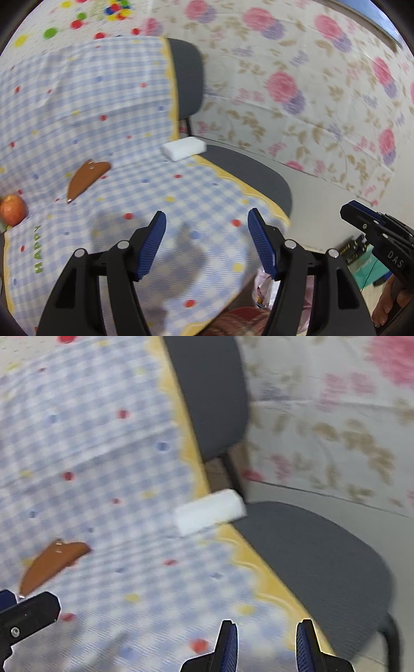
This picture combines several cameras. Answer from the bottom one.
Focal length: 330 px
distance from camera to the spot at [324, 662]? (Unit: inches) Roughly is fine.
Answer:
3 inches
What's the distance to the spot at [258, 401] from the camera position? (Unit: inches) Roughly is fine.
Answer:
26 inches
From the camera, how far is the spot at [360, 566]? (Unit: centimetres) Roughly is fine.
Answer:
31 centimetres
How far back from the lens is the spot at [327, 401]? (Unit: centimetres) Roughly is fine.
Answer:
53 centimetres
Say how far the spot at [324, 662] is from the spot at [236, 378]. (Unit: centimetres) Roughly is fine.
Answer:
52 centimetres
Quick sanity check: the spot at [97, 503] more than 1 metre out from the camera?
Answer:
no
